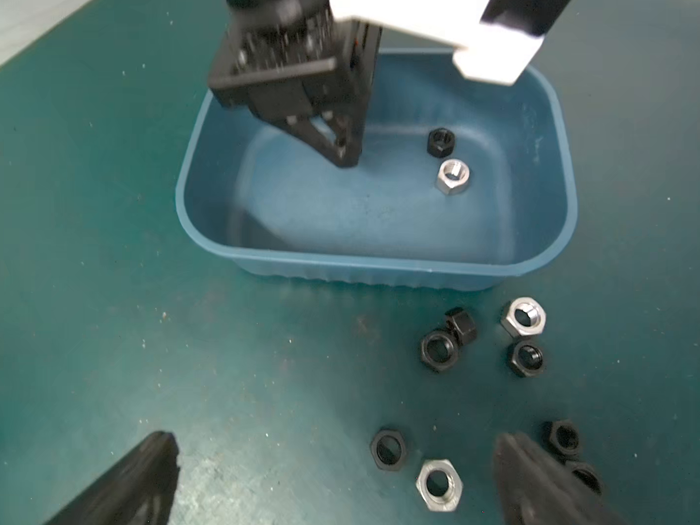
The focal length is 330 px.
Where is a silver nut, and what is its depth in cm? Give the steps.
Pixel: (452, 176)
Edges: (440, 190), (463, 162)
Apparent size = sqrt((463 - 440)^2 + (190 - 162)^2) = 36 px
Physical size ≈ 3.0 cm
Distance from the camera = focal length * physical size / apparent size = 330 * 3.0 / 36 = 27.5 cm
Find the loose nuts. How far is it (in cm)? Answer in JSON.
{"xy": [437, 346], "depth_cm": 23.2}
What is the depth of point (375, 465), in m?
0.209
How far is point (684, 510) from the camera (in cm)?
18.9
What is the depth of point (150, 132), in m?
0.333
